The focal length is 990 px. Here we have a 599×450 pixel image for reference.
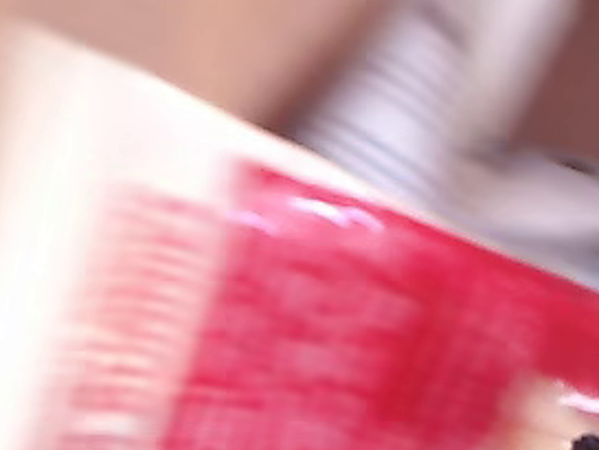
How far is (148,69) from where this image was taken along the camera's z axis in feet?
0.62

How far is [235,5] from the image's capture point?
7.48 inches

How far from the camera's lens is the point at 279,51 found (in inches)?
7.32

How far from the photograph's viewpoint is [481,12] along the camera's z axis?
19.0cm

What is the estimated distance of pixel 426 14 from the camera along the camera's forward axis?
0.19 meters

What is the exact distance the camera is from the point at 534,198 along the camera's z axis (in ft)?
0.63

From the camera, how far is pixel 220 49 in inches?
7.42

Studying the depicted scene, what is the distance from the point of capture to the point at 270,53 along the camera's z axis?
0.19 metres

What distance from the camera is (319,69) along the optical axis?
18.5 cm

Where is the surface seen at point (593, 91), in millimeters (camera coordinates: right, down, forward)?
(67, -30, 233)
